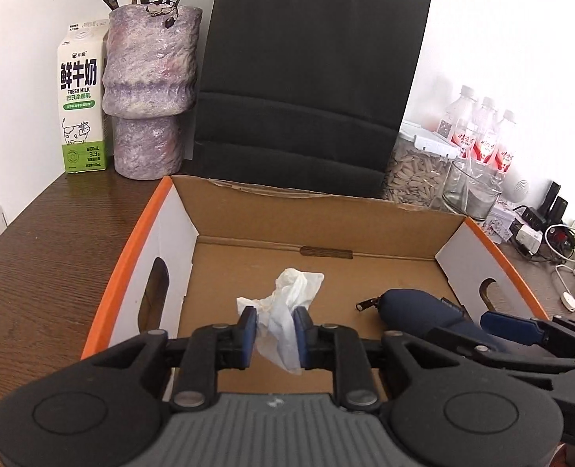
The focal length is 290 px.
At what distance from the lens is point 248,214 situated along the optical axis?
27.6 cm

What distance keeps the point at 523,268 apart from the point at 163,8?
64.5cm

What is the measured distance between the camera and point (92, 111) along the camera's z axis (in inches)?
12.70

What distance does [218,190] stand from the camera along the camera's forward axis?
0.26 meters

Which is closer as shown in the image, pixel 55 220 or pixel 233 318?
pixel 233 318

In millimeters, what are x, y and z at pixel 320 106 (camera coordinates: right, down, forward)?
(41, -155, 333)

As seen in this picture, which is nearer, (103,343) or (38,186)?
(103,343)

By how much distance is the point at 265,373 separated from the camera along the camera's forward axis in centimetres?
18.7

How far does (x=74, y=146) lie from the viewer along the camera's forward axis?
0.34 meters

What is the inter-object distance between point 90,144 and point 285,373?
40.2cm

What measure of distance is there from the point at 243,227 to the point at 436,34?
0.45 meters

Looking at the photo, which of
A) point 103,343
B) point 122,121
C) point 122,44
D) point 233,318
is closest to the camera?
point 103,343

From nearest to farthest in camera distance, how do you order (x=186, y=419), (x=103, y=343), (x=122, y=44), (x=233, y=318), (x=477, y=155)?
(x=186, y=419), (x=103, y=343), (x=233, y=318), (x=122, y=44), (x=477, y=155)

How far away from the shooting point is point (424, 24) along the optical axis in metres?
0.26

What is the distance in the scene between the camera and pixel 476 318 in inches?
9.99

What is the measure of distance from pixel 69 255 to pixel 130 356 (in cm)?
23.0

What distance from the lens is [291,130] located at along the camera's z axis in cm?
35.0

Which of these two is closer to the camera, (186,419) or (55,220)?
(186,419)

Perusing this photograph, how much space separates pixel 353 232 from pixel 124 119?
0.32 meters

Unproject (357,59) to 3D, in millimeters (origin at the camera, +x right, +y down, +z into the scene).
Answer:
(84, -206, 298)

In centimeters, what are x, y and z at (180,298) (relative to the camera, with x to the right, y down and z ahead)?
(-8.3, 5.0, 21.4)

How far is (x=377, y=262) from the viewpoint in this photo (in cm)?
31.5

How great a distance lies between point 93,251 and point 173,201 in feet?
0.34
